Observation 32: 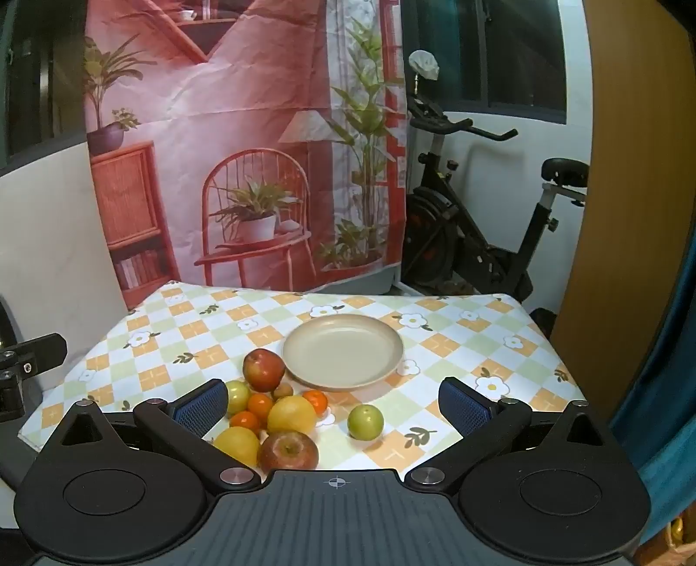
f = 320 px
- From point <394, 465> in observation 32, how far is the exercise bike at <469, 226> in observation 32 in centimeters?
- 120.5 centimeters
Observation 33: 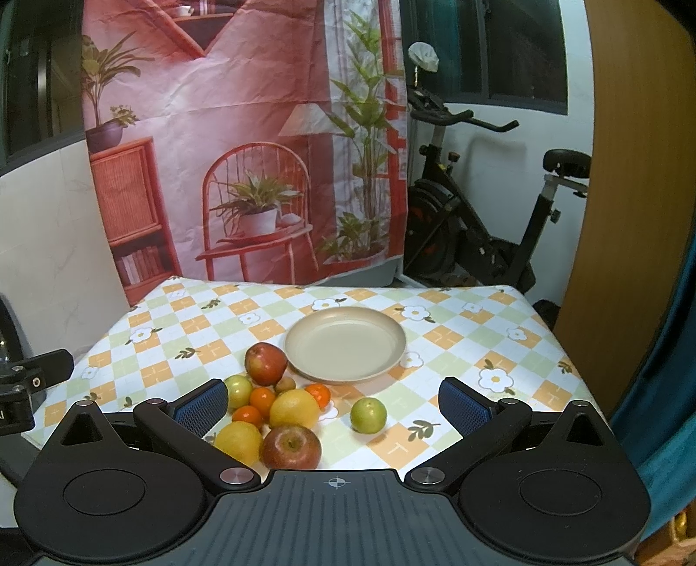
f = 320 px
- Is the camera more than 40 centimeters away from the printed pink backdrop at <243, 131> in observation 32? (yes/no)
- Yes
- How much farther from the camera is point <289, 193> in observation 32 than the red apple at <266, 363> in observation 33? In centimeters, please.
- 69.3 centimeters
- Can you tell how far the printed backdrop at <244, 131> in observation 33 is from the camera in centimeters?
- 93.1 centimeters
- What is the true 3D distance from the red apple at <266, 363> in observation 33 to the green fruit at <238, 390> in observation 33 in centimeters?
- 5.3 centimeters
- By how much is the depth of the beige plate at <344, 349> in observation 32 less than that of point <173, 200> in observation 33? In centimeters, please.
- 36.0 centimeters
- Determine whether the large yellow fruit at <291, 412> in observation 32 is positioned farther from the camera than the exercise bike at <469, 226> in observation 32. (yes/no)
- No
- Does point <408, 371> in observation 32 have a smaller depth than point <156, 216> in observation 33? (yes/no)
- Yes
